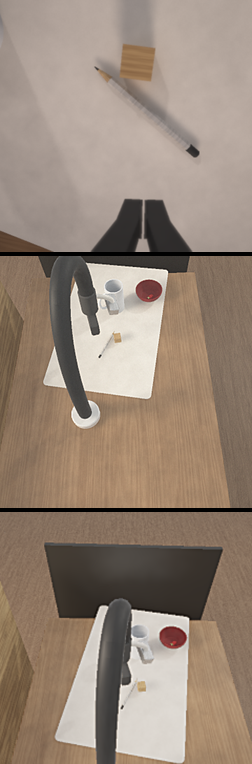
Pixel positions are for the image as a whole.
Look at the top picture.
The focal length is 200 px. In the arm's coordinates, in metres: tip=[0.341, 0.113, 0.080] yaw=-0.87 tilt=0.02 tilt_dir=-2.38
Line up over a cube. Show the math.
Cube: pixel (137, 62)
Going straight down, the gripper lands at: (144, 145)
Gap right in the image: about -0.007 m
Gap up in the image: about 0.077 m
Image right, in the arm's axes = (cos(yaw), sin(yaw)) = (cos(-0.87), sin(-0.87)) = (0.645, -0.764)
Image up, in the arm's axes = (-sin(yaw), cos(yaw)) = (0.764, 0.645)
Move = gap right * image right + gap up * image up = -0.007 * (0.645, -0.764) + 0.077 * (0.764, 0.645) = (0.054, 0.055) m
Goal = tip + move = (0.341, 0.113) + (0.054, 0.055) = (0.395, 0.168) m
Length of the move = sqrt(0.054^2 + 0.055^2) = 0.077 m
Lined up before the move (within 0.02 m)? 0.077 >= 0.02, so no
